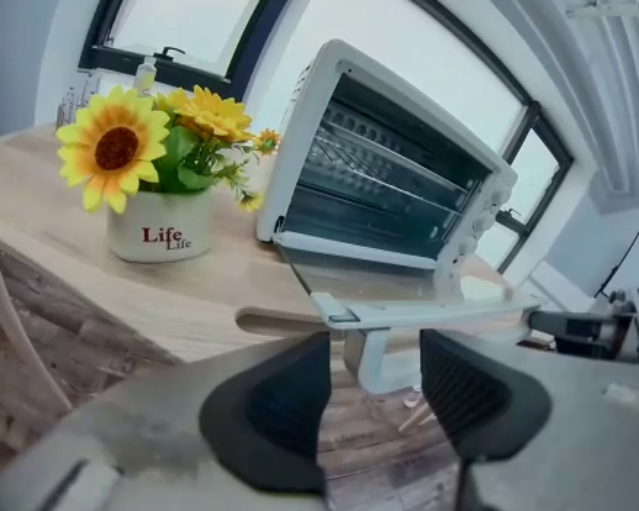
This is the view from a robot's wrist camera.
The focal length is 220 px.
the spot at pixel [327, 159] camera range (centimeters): 26.4
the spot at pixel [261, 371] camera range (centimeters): 7.8
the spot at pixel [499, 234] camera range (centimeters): 152.2
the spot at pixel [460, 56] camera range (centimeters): 74.2
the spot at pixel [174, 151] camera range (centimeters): 16.8
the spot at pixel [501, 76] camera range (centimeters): 76.5
